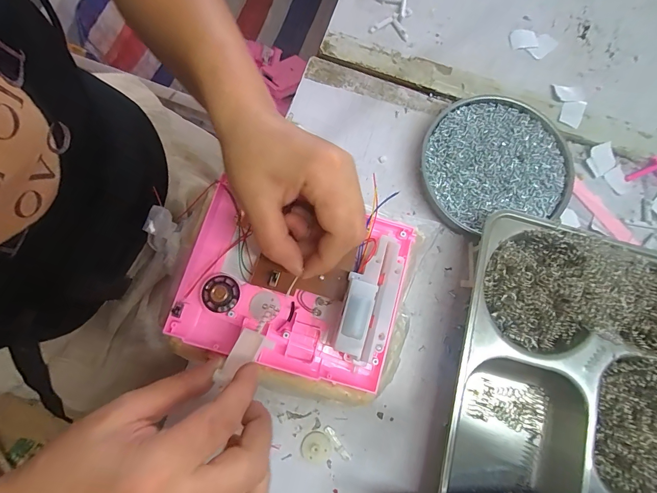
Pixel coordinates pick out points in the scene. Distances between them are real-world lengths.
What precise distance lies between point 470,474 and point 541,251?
0.618 feet

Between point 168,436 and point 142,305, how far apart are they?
21.4 cm

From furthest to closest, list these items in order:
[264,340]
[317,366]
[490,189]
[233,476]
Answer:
1. [490,189]
2. [317,366]
3. [264,340]
4. [233,476]

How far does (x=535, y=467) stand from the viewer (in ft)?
0.93

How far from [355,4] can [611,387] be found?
0.43 meters

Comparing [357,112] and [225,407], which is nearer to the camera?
[225,407]

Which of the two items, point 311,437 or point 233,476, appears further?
point 311,437

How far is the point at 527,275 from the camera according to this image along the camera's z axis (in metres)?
0.28

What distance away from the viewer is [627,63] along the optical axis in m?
0.36

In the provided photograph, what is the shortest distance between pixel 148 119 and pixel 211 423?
344mm

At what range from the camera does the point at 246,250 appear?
10.90 inches

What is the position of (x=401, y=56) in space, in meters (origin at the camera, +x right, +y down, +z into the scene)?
(0.074, -0.192, 0.351)

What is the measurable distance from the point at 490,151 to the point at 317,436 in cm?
29.7

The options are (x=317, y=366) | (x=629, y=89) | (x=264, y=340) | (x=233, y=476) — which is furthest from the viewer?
(x=629, y=89)

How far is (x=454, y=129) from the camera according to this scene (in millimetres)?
325

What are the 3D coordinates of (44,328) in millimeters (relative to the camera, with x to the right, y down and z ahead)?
(-254, 73, 309)

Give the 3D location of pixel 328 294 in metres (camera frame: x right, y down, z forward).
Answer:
(0.000, 0.038, 0.273)

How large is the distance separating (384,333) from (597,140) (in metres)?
0.29

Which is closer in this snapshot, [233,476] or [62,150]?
[233,476]

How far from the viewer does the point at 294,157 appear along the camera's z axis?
208mm

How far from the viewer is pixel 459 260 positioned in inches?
12.52

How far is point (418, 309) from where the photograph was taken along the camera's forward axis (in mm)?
309

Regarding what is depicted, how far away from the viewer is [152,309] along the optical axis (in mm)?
353
